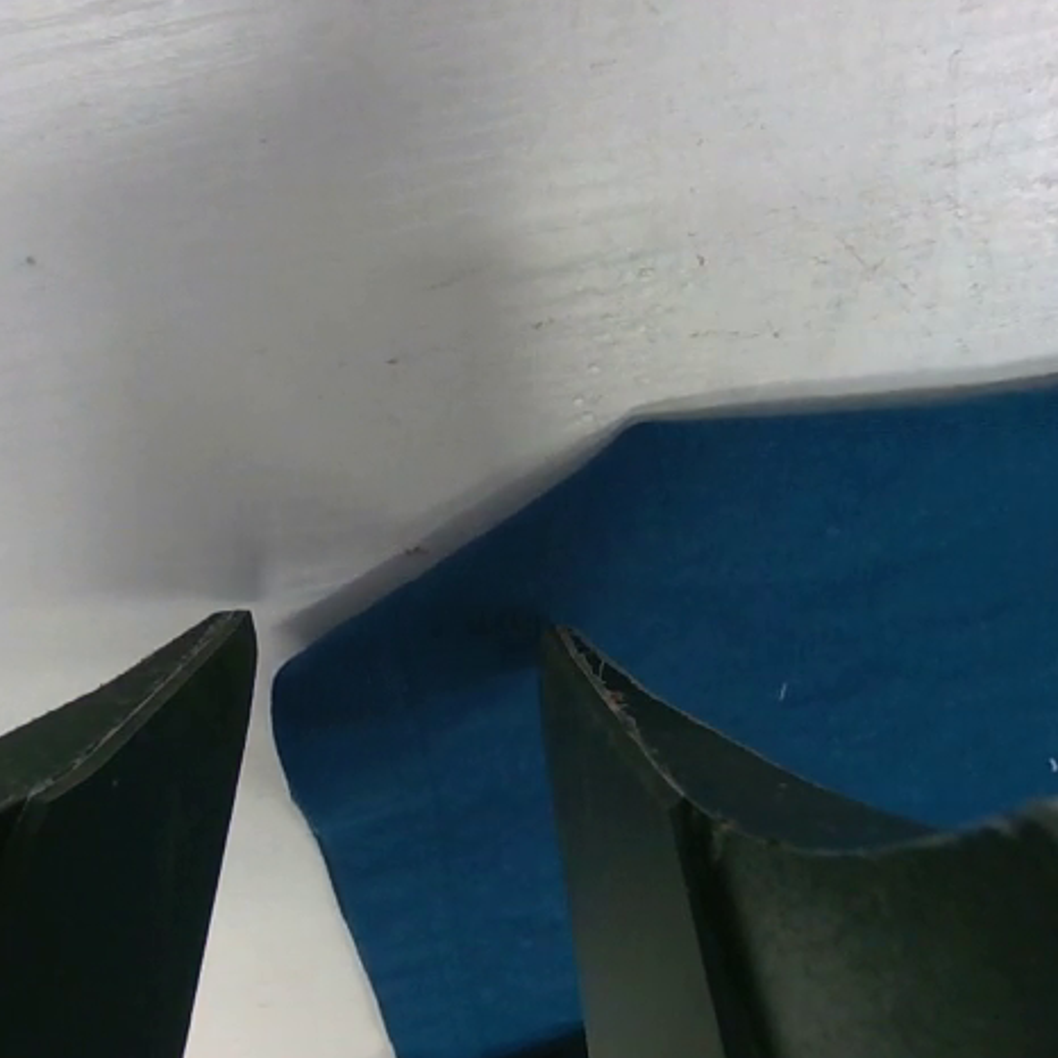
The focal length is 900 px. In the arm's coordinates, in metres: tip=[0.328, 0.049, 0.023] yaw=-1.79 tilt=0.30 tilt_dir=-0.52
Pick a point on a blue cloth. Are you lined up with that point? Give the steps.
Blue cloth: pixel (897, 598)
Going straight down, the gripper lands at: (388, 588)
Gap right in the picture ≈ 0.098 m
Gap up in the picture ≈ -0.008 m
Picture right, in the arm's axes = (cos(yaw), sin(yaw)) = (cos(-1.79), sin(-1.79)) = (-0.217, -0.976)
Picture up, in the arm's axes = (-sin(yaw), cos(yaw)) = (0.976, -0.217)
Move = gap right * picture right + gap up * picture up = 0.098 * (-0.217, -0.976) + (-0.008) * (0.976, -0.217) = (-0.029, -0.094) m
Goal = tip + move = (0.328, 0.049) + (-0.029, -0.094) = (0.299, -0.045) m
Distance to move = sqrt((-0.029)^2 + (-0.094)^2) = 0.098 m
Lined up (within 0.02 m)? 0.098 >= 0.02, so no
